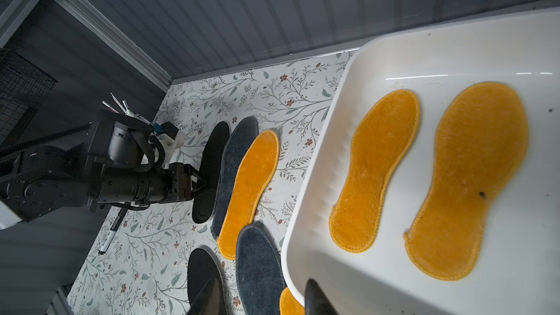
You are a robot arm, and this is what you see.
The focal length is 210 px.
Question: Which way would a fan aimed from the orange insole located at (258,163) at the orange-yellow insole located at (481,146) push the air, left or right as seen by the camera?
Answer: Right

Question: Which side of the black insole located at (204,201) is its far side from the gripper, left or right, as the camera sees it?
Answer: Left

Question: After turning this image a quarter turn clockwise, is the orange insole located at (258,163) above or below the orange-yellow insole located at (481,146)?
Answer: Above

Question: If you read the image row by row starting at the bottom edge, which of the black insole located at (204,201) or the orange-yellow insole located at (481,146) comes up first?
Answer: The black insole

